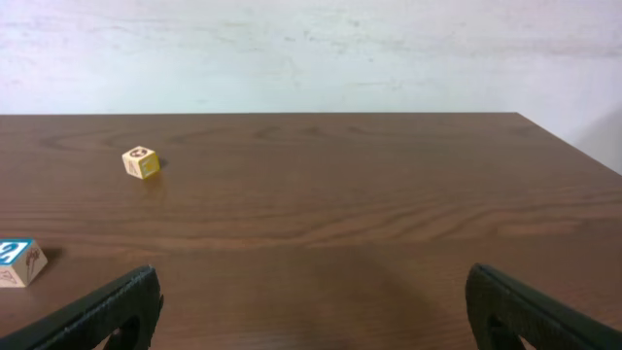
With respect to the fingers, the block at <22, 258> is located on the left.
The remaining forward travel before the fingers are even with the block at <22, 258> is 14.3 cm.
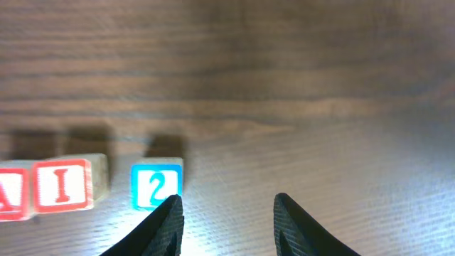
With respect to the fingers, the block at <157, 173> is located on the left.
The remaining forward travel before the fingers are even with the cube at <16, 206> is 2.6 cm.
